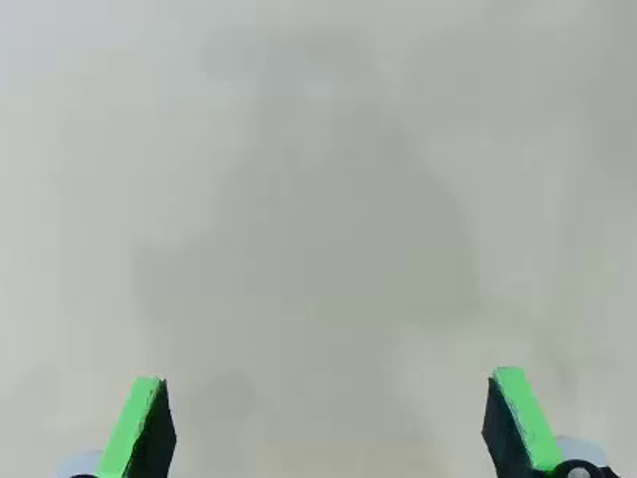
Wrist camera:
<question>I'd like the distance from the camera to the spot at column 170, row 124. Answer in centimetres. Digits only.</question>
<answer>27.5</answer>
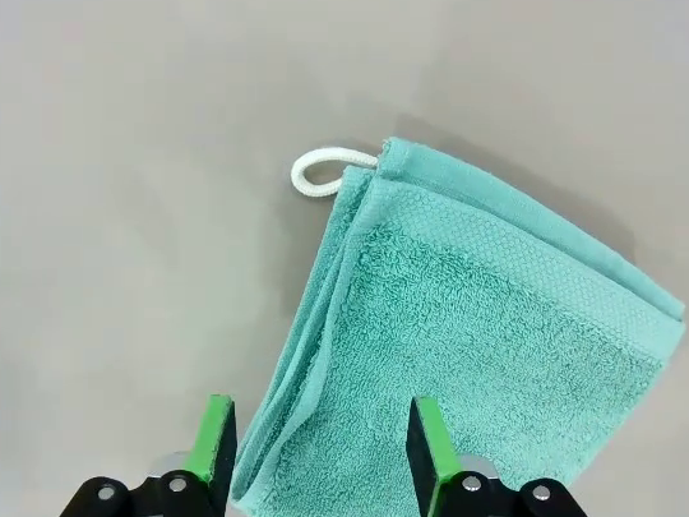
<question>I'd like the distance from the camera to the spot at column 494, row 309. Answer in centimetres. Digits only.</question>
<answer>17.0</answer>
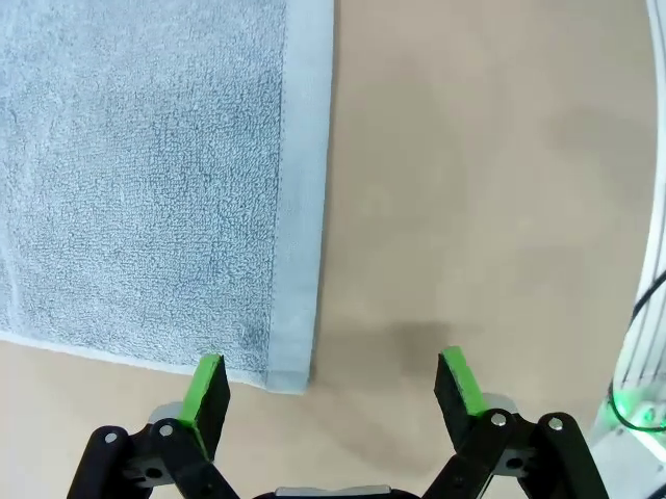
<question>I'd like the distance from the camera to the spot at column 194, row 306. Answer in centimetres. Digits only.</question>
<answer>15.6</answer>
